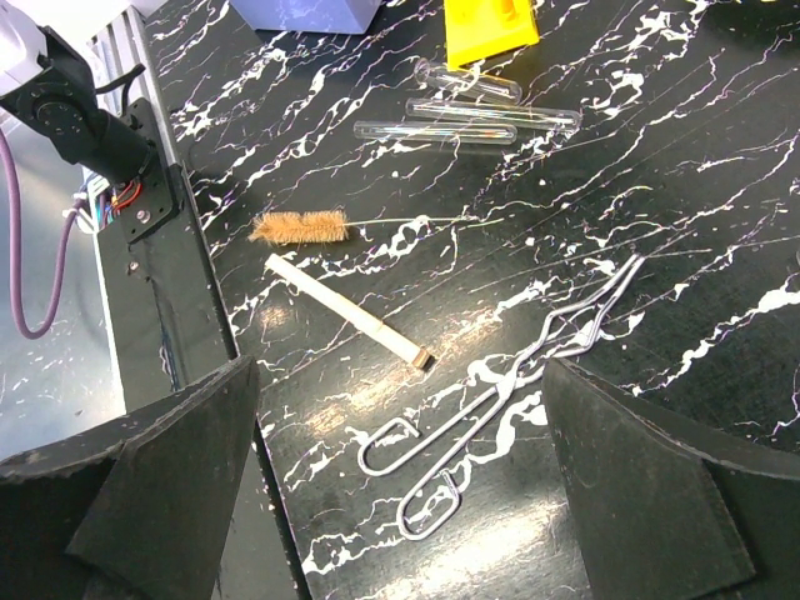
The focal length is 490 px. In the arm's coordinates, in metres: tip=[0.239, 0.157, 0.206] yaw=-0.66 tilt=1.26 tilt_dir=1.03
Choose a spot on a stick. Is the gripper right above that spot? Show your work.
Stick: pixel (415, 355)
Spot straight below the gripper: (507, 435)
Offset right in the image ~ -0.057 m
Offset up in the image ~ 0.056 m
Image right, in the arm's axes = (cos(yaw), sin(yaw)) = (cos(-0.66), sin(-0.66)) = (0.790, -0.613)
Image up, in the arm's axes = (-sin(yaw), cos(yaw)) = (0.613, 0.790)
Move = offset right * image right + offset up * image up = -0.057 * (0.790, -0.613) + 0.056 * (0.613, 0.790) = (-0.011, 0.079) m
Goal = tip + move = (0.239, 0.157) + (-0.011, 0.079) = (0.228, 0.236) m
Distance to move = sqrt((-0.011)**2 + 0.079**2) = 0.080 m
Lined up (within 0.02 m)? 0.080 >= 0.02, so no
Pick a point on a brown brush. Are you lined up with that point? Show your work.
Brown brush: pixel (326, 225)
Spot straight below the gripper: (507, 435)
Offset right in the image ~ -0.133 m
Offset up in the image ~ 0.176 m
Image right, in the arm's axes = (cos(yaw), sin(yaw)) = (cos(-0.66), sin(-0.66)) = (0.790, -0.613)
Image up, in the arm's axes = (-sin(yaw), cos(yaw)) = (0.613, 0.790)
Move = offset right * image right + offset up * image up = -0.133 * (0.790, -0.613) + 0.176 * (0.613, 0.790) = (0.003, 0.221) m
Goal = tip + move = (0.239, 0.157) + (0.003, 0.221) = (0.242, 0.378) m
Distance to move = sqrt(0.003**2 + 0.221**2) = 0.221 m
Lined up (within 0.02 m)? 0.221 >= 0.02, so no
